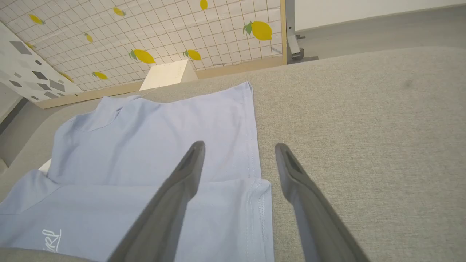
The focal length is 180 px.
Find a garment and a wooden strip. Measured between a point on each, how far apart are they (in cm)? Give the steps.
Garment: pixel (71, 208), depth ≈ 26.8 cm
Wooden strip: pixel (255, 63), depth ≈ 81.5 cm
Gap in the image plane ≈ 55.3 cm
Depth gap = 81.5 - 26.8 = 54.7 cm
Total distance = √(gap in the image plane² + depth gap²) = √(55.3² + 54.7²) = 77.8 cm
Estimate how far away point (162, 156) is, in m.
0.286
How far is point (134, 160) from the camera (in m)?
0.295
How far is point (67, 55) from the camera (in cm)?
85.4
